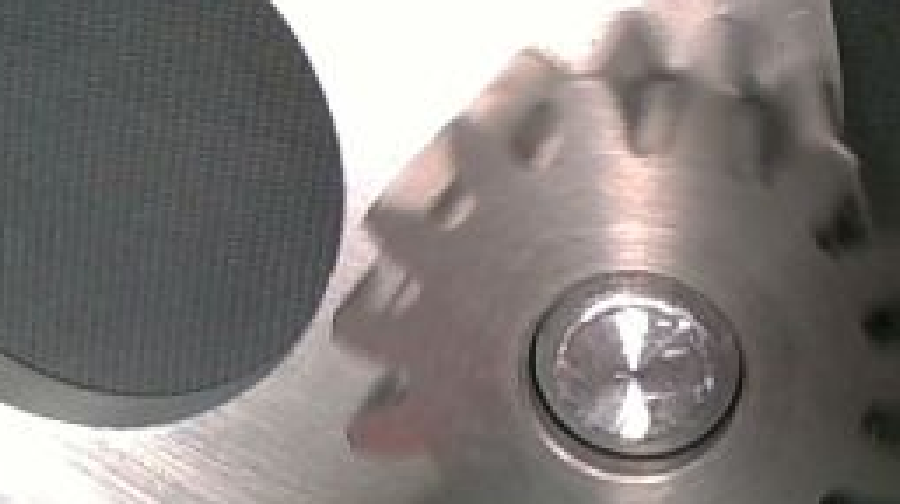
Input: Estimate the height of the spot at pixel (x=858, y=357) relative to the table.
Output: 3.0 cm.
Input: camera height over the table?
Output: 11.8 cm.
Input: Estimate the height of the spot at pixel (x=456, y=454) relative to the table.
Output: 3.0 cm.
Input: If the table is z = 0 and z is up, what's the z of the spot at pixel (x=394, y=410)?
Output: 2.9 cm.
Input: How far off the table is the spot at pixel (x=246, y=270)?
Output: 0.0 cm.
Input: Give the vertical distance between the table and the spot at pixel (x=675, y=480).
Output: 3.1 cm.
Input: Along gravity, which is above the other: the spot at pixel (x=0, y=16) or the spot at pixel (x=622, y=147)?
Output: The spot at pixel (x=622, y=147).
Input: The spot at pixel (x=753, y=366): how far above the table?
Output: 3.0 cm.
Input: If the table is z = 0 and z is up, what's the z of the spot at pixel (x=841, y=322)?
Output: 3.0 cm.
